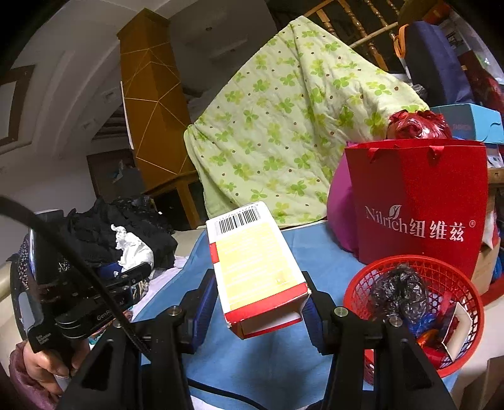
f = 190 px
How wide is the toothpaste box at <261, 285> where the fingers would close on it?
0.043 m

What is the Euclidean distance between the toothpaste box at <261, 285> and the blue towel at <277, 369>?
0.315 m

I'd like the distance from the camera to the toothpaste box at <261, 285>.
0.092 m

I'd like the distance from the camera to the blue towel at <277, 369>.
0.283 m

